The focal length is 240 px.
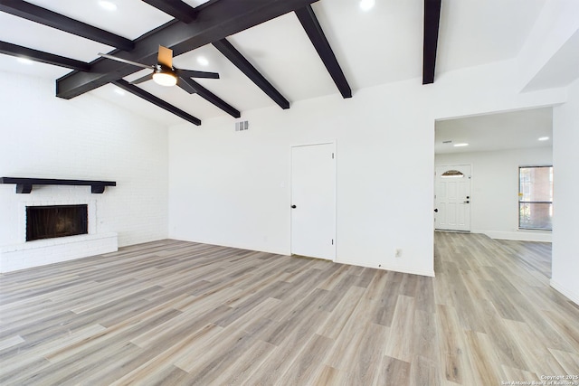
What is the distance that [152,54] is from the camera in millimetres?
3203

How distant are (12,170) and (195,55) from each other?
3799mm

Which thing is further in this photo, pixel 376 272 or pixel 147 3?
pixel 376 272

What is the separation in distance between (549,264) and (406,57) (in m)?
4.31

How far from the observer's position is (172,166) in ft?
21.3

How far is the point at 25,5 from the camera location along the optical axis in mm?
2660

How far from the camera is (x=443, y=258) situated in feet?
15.0

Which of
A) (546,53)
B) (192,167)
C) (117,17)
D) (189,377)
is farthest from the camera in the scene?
(192,167)

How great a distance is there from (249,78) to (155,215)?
4.46 meters

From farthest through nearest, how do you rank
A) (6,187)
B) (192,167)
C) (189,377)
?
1. (192,167)
2. (6,187)
3. (189,377)

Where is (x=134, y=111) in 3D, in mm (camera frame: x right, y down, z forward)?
(-3737, -1961, 5758)

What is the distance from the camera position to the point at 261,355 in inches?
73.3

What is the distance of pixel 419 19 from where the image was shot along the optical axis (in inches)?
105

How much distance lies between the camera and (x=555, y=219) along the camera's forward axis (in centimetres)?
309

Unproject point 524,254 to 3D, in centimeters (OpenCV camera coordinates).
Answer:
(479, 126, 488)

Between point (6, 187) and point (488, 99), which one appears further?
point (6, 187)

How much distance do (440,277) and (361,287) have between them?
52.5 inches

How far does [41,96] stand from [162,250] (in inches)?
143

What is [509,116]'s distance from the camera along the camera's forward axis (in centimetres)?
419

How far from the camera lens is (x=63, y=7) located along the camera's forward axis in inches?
109

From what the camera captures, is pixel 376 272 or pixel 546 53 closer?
pixel 546 53

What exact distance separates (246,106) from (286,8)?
2.85 m

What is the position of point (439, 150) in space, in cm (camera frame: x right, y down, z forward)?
(448, -127, 715)
